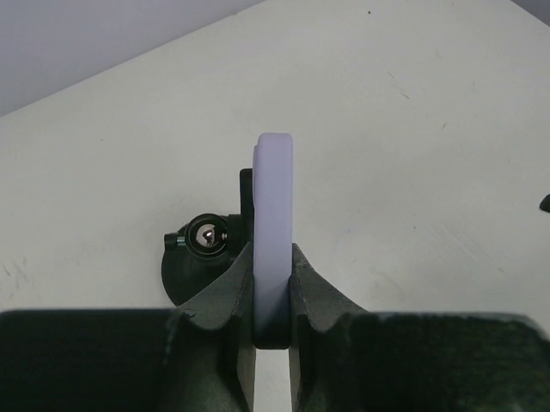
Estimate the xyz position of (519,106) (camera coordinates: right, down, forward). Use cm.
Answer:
(33.3, -14.5, 45.9)

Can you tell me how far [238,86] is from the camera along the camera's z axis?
47.4 centimetres

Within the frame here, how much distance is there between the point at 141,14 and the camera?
0.471 meters

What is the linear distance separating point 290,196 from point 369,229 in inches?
11.56

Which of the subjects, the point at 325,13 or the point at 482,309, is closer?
the point at 482,309

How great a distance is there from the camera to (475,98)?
1.527ft

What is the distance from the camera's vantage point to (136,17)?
47.1cm

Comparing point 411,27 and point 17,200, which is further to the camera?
point 411,27

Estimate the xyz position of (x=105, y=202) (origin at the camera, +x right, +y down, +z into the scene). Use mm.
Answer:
(-207, -11, 402)

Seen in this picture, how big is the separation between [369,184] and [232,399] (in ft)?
1.212

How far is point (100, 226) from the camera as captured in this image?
1.280ft

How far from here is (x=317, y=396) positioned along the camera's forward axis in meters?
0.061

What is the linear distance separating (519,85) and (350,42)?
0.815 feet

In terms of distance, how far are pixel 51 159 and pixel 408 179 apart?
1.484ft

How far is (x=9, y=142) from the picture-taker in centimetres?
43.7

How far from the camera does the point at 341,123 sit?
0.449m

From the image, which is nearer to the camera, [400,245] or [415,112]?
[400,245]

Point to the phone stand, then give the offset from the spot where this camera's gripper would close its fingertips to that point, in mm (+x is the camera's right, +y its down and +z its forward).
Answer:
(191, 269), offset (-87, 42, 197)
